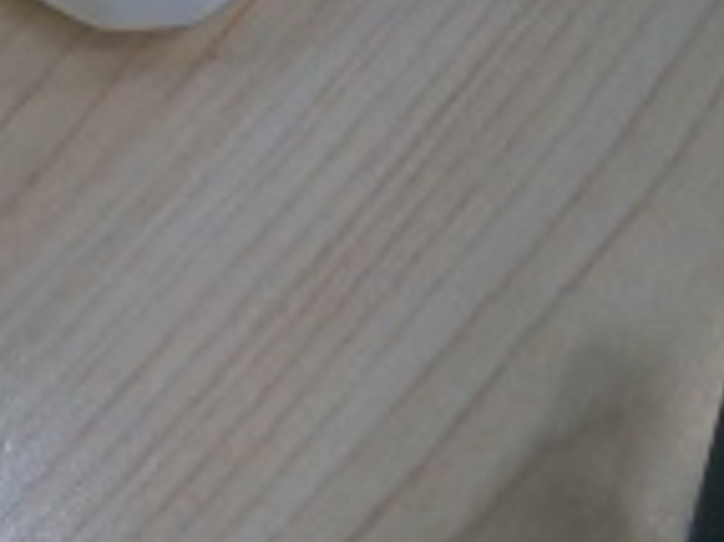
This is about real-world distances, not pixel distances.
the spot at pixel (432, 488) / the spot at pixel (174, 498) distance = 24 millimetres.
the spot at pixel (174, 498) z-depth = 99 millimetres.
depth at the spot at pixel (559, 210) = 125 millimetres.
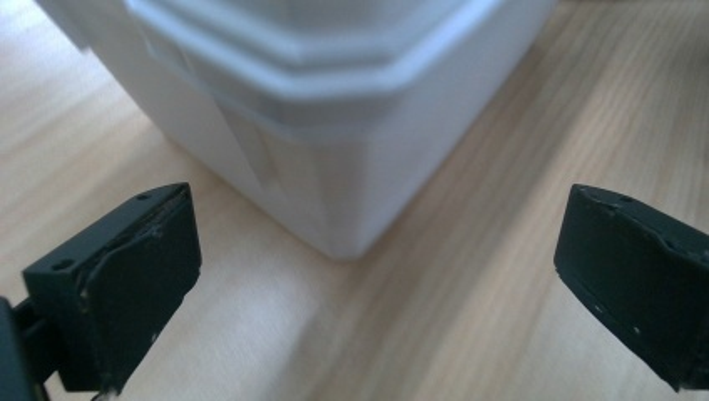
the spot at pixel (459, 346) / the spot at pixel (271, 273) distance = 94 millimetres.
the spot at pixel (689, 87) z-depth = 231 millimetres.
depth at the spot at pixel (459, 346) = 163 millimetres.
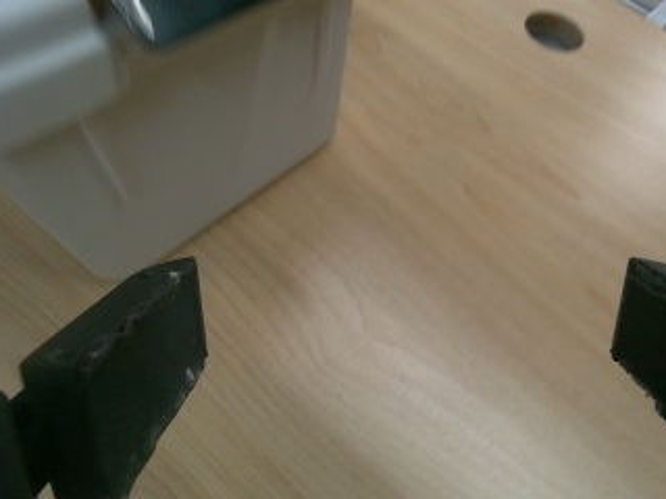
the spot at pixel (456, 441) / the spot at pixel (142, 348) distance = 181 millimetres.
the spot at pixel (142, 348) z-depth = 71 millimetres.
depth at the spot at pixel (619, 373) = 227 millimetres.
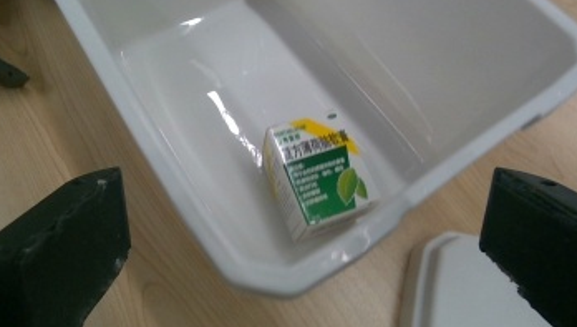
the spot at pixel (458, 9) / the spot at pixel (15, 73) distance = 296 millimetres.
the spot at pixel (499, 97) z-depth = 208 millimetres.
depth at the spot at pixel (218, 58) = 290 millimetres.
